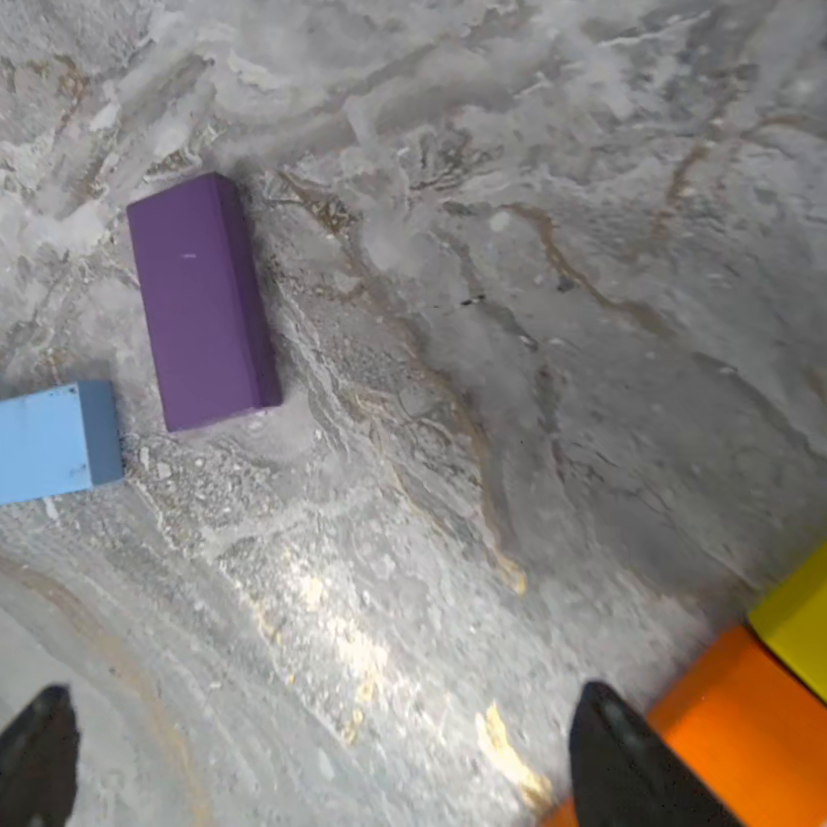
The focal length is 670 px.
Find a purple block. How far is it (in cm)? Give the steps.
Location: (210, 337)
Opposite edges: (179, 185), (225, 418)
Apparent size = sqrt((225 - 179)^2 + (418 - 185)^2) = 237 px
Physical size: about 6.0 cm
Depth = focal length * physical size / apparent size = 670 * 6.0 / 237 = 17.0 cm
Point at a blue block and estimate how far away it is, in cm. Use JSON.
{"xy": [25, 448], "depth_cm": 19.4}
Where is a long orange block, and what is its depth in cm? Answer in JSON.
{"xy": [777, 758], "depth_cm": 13.0}
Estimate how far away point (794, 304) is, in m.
0.14
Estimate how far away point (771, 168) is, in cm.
14.7
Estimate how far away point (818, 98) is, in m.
0.14
